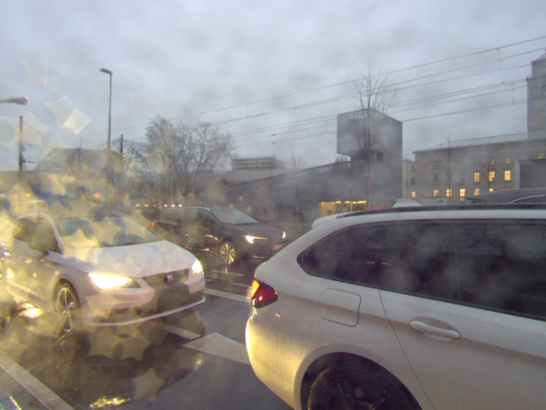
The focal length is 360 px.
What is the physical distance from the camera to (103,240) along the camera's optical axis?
596cm

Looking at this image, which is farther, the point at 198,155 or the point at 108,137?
the point at 198,155

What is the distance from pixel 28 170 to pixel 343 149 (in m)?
33.4

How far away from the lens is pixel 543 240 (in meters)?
1.66

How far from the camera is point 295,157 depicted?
85.1 ft

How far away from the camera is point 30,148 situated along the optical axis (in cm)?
3217

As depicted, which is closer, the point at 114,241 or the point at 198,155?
the point at 114,241

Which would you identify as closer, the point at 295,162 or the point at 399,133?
the point at 295,162

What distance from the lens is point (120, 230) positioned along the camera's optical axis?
6.26 metres

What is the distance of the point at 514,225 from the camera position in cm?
175

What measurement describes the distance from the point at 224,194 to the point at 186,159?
51.3ft

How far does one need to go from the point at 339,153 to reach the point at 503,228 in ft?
146

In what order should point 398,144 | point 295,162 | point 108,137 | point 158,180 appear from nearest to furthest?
point 108,137, point 295,162, point 398,144, point 158,180

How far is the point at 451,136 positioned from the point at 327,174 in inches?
1041

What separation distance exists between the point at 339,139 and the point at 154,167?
119 feet

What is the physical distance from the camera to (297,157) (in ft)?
85.3

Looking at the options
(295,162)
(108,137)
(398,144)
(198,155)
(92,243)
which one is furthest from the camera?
(198,155)

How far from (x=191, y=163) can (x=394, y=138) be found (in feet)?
131

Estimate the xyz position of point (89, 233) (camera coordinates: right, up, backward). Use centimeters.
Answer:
(-351, -53, -677)

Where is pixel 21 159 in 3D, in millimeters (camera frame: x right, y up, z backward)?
(-23757, 4195, -33217)

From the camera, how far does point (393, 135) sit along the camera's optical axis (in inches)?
1866

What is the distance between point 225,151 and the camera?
3076 inches

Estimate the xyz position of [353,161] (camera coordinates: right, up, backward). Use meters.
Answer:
(10.73, 5.65, -47.78)
